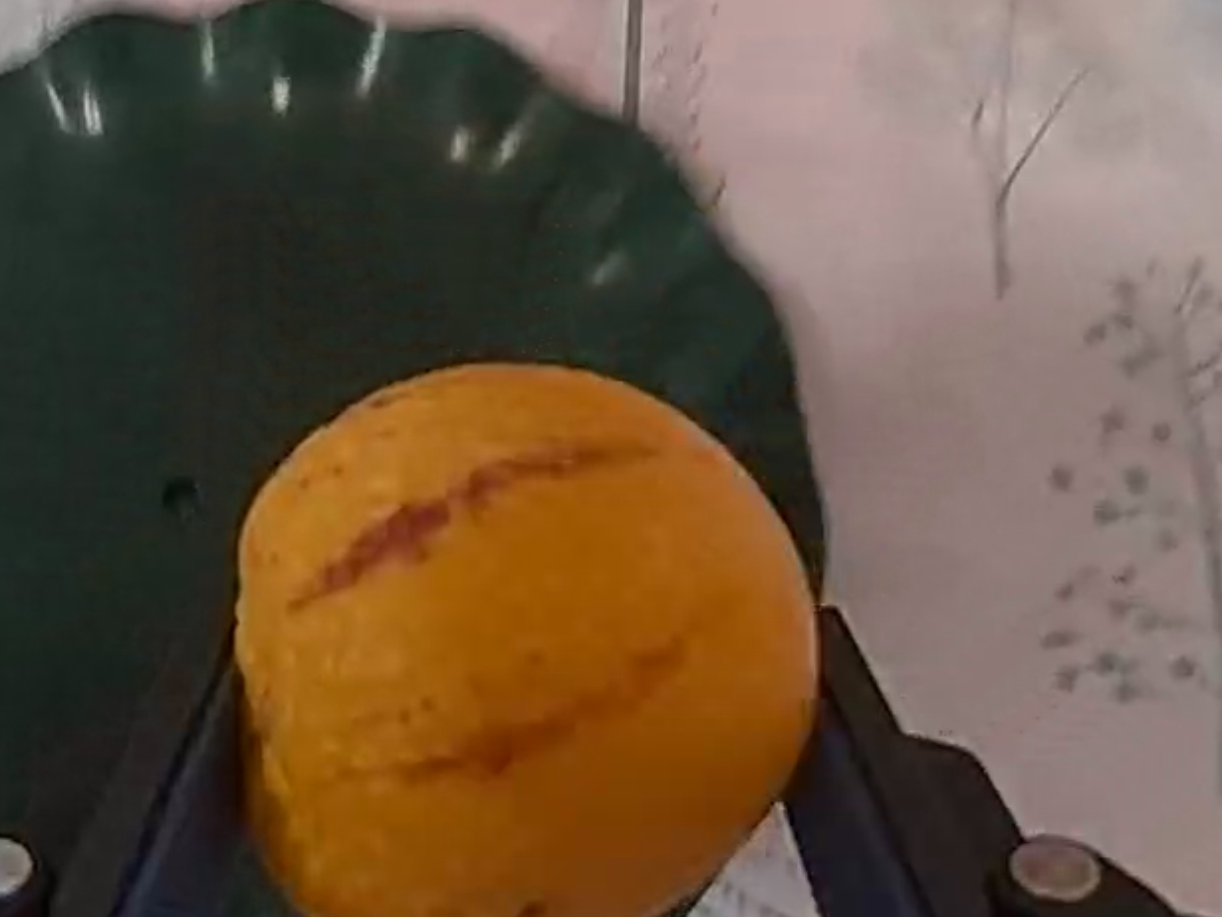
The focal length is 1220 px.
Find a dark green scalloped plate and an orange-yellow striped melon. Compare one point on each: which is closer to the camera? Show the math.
Dark green scalloped plate: at (88, 290), depth ≈ 25.6 cm
Orange-yellow striped melon: at (528, 650), depth ≈ 9.1 cm
Compare the depths: 9.1 < 25.6
Closer: orange-yellow striped melon
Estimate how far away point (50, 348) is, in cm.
24.9
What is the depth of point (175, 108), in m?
0.269
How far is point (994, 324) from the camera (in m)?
0.259
